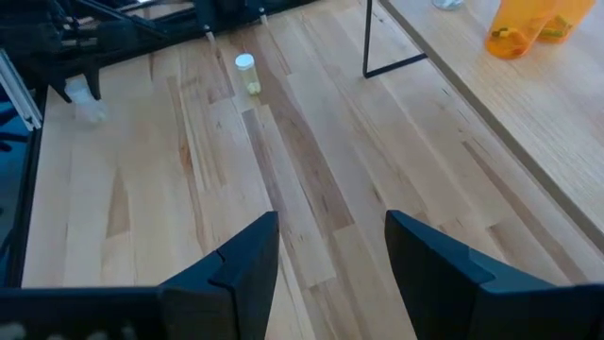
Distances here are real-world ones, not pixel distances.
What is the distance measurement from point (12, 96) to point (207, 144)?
0.32 meters

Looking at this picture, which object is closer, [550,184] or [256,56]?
[550,184]

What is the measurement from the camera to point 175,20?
1.889 ft

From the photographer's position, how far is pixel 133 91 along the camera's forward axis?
0.52m

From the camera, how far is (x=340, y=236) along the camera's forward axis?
0.36 metres

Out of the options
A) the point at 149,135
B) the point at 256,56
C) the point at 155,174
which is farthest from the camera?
the point at 256,56

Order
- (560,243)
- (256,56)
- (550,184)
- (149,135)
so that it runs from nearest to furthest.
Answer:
(550,184) → (560,243) → (149,135) → (256,56)

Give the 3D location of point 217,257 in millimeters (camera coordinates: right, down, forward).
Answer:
(-21, 20, 71)

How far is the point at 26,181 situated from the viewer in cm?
43.9

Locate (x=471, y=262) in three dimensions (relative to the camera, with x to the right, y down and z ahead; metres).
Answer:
(0.036, 0.020, 0.067)

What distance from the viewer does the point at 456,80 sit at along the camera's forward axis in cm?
28.0

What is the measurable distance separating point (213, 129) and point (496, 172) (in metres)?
0.39

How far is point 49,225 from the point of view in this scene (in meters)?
0.40

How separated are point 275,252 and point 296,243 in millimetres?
272

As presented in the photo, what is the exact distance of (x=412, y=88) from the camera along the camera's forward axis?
0.46 metres

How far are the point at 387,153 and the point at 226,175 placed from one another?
0.22 metres

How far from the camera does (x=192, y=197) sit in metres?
0.40

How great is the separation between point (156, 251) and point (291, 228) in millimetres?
167

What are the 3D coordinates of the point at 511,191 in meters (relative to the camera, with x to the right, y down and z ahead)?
(0.246, 0.023, 0.369)

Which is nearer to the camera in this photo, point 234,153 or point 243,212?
point 243,212

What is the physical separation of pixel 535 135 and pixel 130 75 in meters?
0.59

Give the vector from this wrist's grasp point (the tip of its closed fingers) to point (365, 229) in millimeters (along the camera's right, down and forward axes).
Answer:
(57, 49, 252)

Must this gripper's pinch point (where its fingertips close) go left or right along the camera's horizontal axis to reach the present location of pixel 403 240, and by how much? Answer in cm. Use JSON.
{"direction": "right", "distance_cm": 1.7}

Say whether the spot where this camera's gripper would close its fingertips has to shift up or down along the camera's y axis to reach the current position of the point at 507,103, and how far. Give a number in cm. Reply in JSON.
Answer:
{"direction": "up", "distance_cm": 7.6}

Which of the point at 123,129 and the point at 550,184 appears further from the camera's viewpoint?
the point at 123,129

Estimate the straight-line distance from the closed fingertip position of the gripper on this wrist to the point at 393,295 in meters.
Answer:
0.26

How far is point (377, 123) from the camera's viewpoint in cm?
43.6
